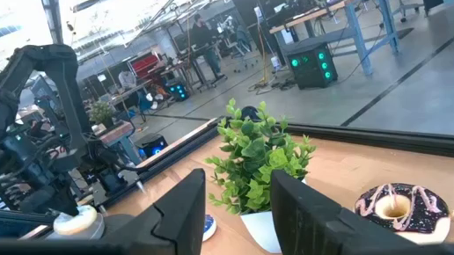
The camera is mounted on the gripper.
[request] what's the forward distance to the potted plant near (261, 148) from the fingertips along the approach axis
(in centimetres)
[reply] 16.3 centimetres from the fingertips.
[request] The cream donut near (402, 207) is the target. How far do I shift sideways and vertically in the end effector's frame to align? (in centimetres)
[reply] Move the gripper 17.4 centimetres right and 10.4 centimetres down.
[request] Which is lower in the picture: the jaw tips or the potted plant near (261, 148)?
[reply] In the picture, the jaw tips appear lower than the potted plant near (261, 148).
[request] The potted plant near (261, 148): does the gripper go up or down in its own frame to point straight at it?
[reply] Move down.
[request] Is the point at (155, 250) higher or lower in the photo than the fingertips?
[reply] In the photo, the point at (155, 250) appears lower than the fingertips.
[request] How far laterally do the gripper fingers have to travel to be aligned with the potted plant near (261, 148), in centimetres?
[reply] Around 3.6 centimetres right.
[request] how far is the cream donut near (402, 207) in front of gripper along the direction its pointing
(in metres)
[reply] Still 0.141 metres.
